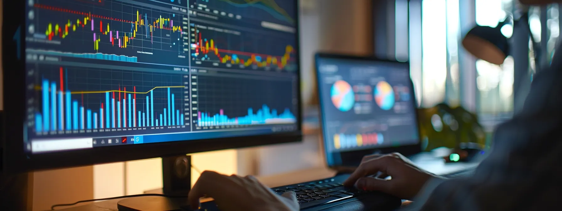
<question>Which is closer to the camera if you compare the laptop near 371,113 and the point at 152,87?</question>
<answer>point at 152,87</answer>
<question>Which is closer to the camera if you compare the point at 147,128 and the point at 55,121?</question>
<answer>point at 55,121</answer>
<question>Please tell me the depth of the point at 59,30 as seen from the camera. Answer in centimeters. Roughly is fine.</question>
<answer>67</answer>
<question>Distance of the point at 55,121 relative to the laptop near 371,113 (centimeters)? Roughly is fine.</question>
<answer>78</answer>
<question>Distance of the point at 152,87 relative to the point at 59,30 (centimeters)? Roughly is fine.</question>
<answer>16</answer>
